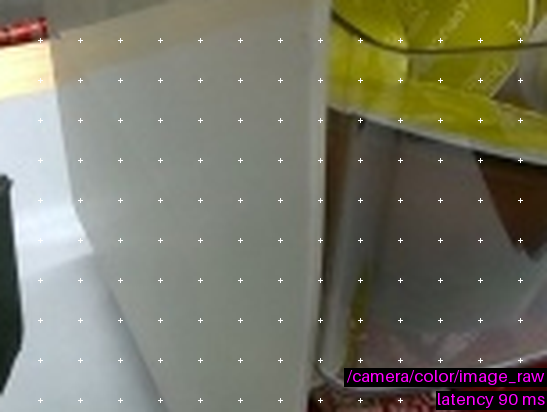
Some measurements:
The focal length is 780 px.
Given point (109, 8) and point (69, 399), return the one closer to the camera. point (109, 8)
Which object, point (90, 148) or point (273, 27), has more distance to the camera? point (90, 148)
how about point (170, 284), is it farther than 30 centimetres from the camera no
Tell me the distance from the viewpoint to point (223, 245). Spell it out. eleven centimetres
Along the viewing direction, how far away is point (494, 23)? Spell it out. sixteen centimetres
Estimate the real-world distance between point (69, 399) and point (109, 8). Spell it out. thirteen centimetres
